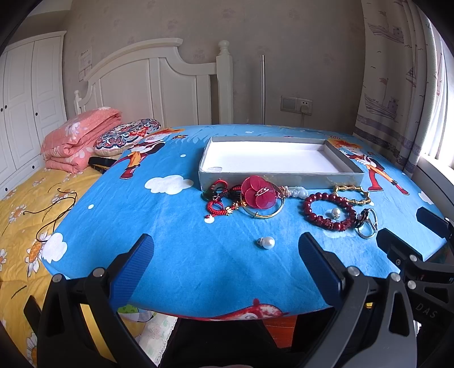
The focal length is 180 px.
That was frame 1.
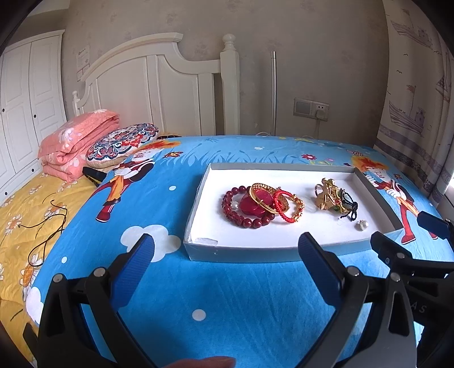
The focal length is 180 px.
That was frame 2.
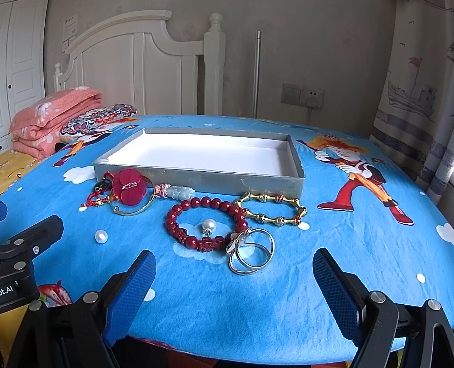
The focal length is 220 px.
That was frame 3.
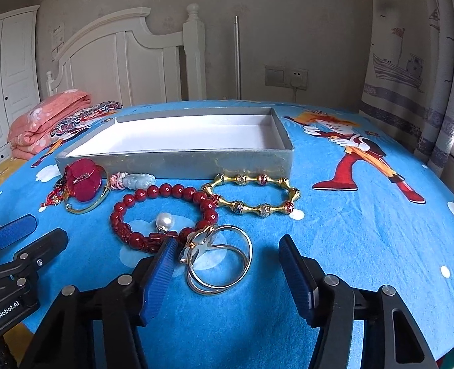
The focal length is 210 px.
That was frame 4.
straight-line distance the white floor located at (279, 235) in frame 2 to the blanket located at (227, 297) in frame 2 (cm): 10
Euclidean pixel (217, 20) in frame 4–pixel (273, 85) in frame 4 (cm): 39
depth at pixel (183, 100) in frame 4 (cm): 90
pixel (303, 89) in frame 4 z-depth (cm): 74
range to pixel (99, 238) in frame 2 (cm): 20
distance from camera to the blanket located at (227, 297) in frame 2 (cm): 14
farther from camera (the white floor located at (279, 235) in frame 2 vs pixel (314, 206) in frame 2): pixel (314, 206) in frame 2
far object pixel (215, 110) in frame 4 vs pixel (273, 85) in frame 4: pixel (273, 85) in frame 4
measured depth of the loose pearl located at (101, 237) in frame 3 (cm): 19
